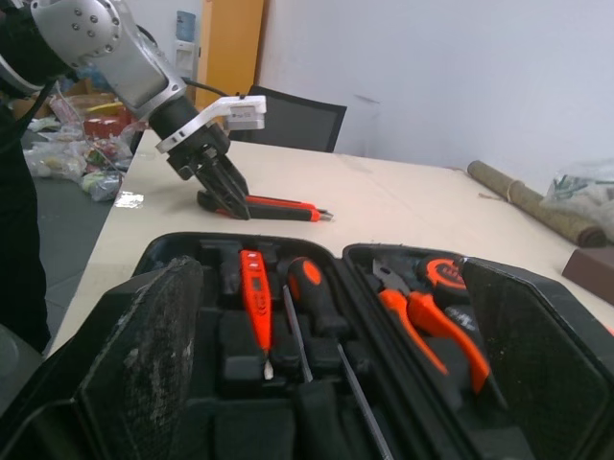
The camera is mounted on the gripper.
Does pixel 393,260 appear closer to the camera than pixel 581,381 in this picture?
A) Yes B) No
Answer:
B
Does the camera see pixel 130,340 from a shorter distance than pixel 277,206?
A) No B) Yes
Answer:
B
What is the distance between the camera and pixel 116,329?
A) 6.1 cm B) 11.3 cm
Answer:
A
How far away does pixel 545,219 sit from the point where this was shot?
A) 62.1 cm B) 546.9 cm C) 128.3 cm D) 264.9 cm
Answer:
A
